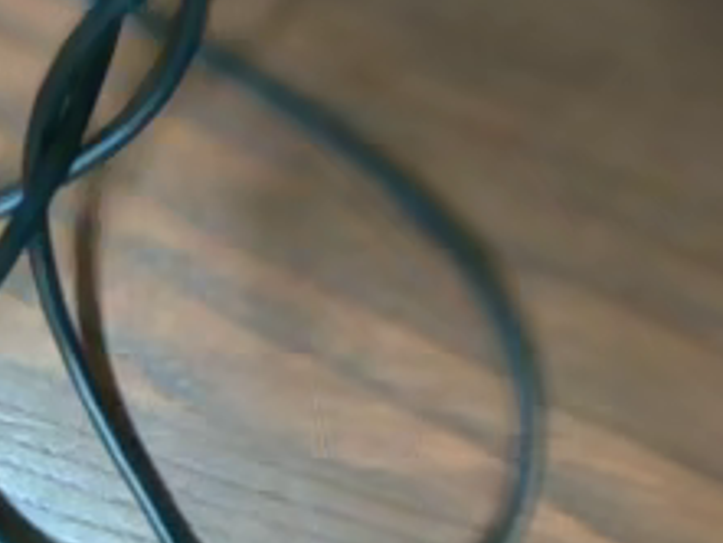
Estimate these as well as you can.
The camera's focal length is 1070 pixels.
### What's the distance to the surface at x=387, y=86 from the camera position? [cm] Number only.
22.0

### depth of the surface at x=629, y=135
[cm] Number only.
22.7

### What distance separates the surface at x=629, y=534 from the camera? [cm] Number only.
22.6

### How far does the surface at x=70, y=119 lie from the point of view of this shot? [cm] Number only.
20.7

### Based on this photo, what's the distance between the surface at x=472, y=410 and the surface at x=629, y=534? [cm] Number only.
4.3

